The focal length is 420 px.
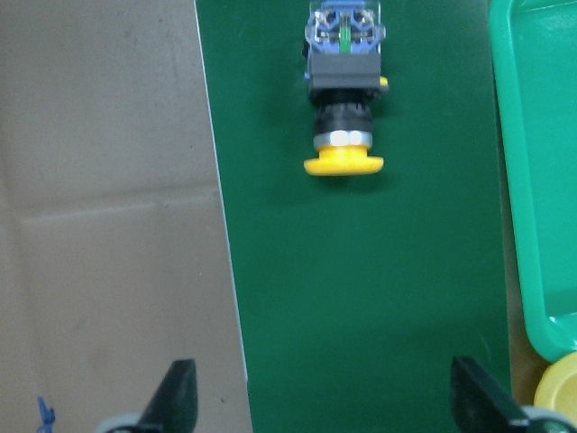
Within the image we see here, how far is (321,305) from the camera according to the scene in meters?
0.23

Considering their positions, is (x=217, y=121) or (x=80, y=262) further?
(x=80, y=262)

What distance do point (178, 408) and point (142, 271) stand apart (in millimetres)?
191

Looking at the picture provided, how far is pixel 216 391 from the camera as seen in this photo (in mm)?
307

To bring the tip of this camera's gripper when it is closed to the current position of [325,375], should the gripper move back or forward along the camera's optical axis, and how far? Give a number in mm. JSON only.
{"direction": "forward", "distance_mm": 71}

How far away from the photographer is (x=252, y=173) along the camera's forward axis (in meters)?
0.22

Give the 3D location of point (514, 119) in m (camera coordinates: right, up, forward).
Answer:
(0.139, 0.059, 0.262)

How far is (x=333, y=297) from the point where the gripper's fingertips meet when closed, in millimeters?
69

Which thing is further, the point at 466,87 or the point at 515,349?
the point at 515,349

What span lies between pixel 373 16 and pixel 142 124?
0.17m

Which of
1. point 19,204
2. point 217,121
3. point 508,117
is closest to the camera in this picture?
point 217,121

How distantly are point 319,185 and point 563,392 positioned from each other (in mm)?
255

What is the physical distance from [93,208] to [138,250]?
1.66 inches

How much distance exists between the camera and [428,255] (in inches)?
8.87

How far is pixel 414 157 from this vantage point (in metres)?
0.22

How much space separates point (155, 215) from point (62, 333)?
11.1 centimetres

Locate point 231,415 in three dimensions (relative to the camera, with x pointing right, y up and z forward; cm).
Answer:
(-4.7, -15.0, 31.0)

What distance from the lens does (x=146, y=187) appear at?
290 mm

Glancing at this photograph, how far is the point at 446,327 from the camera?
0.23m

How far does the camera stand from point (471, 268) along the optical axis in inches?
8.92

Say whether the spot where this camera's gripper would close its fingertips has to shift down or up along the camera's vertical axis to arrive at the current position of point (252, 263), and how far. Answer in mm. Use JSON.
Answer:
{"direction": "up", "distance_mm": 33}

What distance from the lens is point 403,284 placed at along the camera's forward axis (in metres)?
0.23

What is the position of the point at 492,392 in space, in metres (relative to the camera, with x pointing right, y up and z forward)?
(0.057, -0.051, 0.119)

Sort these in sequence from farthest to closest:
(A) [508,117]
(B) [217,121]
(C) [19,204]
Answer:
(C) [19,204]
(A) [508,117]
(B) [217,121]

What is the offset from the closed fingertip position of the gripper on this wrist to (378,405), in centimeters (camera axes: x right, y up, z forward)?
(3.7, -4.8, 7.4)

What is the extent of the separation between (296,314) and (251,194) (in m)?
0.07
